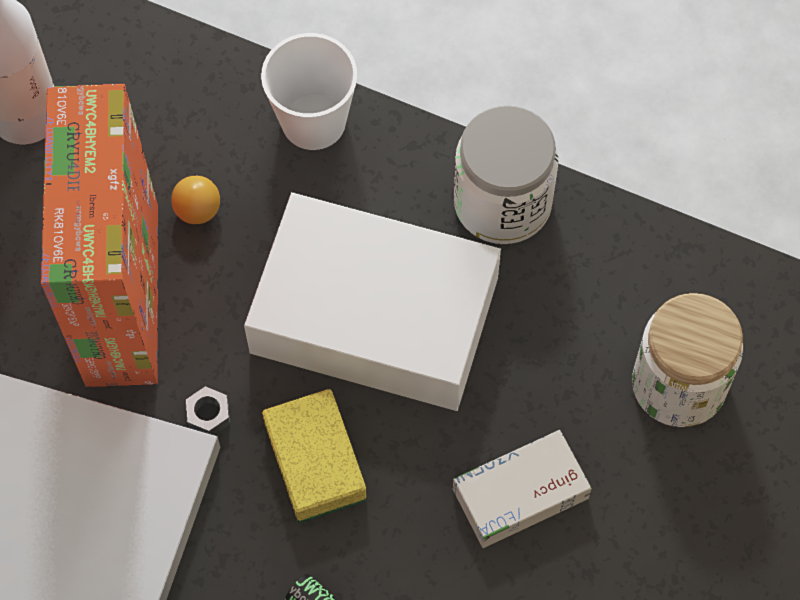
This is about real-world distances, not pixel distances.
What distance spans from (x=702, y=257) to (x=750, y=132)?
844 mm

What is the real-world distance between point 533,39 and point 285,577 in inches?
44.54

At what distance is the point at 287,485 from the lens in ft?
4.989

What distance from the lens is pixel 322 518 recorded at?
5.060ft

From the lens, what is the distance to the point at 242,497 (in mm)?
1549

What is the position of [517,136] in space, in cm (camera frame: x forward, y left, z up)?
(155.8, -9.2, 12.8)

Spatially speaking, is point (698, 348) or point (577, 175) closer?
point (698, 348)

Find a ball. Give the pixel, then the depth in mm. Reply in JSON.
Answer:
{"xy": [195, 200], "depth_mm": 1607}

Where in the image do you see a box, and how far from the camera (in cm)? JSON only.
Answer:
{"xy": [373, 301], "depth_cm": 154.8}

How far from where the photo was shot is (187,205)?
1609mm

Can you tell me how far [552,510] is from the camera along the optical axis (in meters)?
1.527

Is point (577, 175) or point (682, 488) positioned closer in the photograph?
point (682, 488)

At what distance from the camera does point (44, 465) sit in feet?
5.024

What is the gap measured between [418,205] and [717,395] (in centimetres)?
30.3

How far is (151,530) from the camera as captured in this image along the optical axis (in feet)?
4.956

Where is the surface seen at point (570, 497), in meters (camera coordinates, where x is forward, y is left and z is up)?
(1.519, -0.130, -0.151)

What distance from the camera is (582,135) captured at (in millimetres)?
2433

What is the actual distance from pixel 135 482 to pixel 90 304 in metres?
0.168
